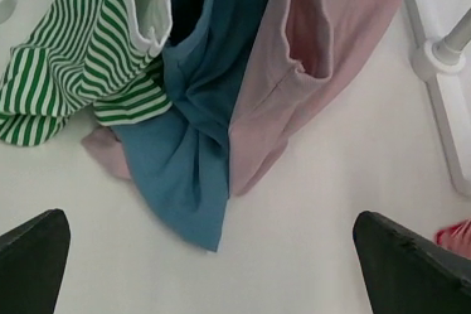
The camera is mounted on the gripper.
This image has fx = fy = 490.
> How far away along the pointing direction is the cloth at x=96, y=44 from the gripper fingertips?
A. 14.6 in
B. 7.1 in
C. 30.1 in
B
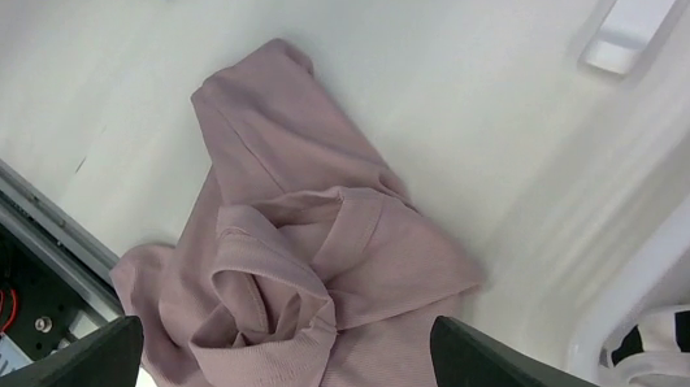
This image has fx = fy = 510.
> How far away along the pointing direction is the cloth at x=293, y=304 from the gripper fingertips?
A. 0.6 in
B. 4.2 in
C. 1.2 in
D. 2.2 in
B
